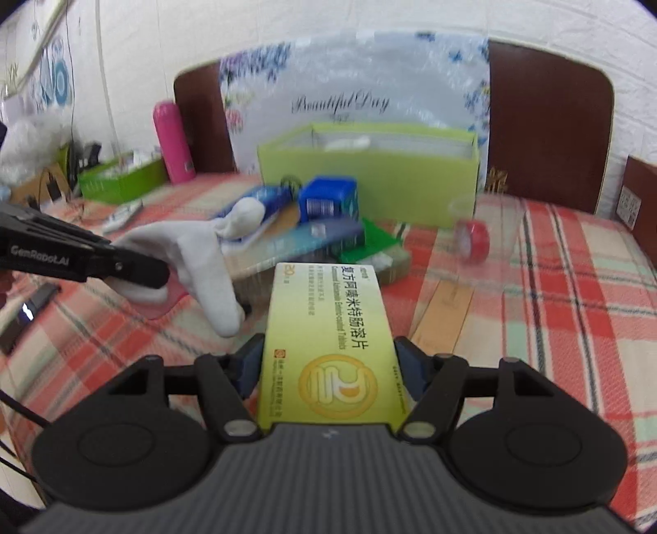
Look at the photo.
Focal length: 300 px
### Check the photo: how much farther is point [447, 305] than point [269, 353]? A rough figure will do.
~0.11 meters

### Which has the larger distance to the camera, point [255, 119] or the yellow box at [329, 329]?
Point [255, 119]

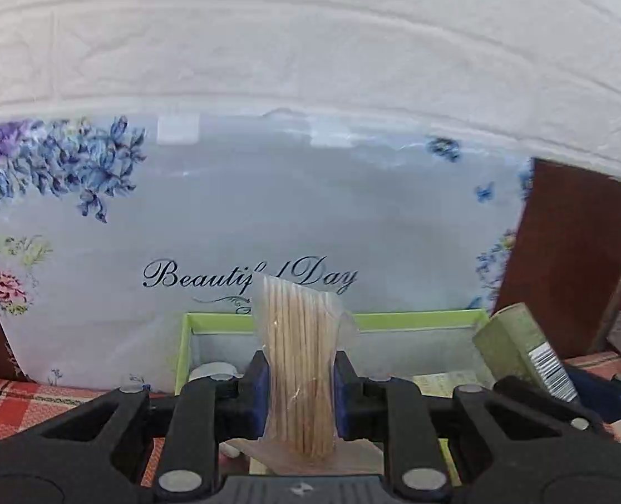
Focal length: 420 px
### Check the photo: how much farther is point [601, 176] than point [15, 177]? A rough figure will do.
~0.09 meters

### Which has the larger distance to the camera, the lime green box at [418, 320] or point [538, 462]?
The lime green box at [418, 320]

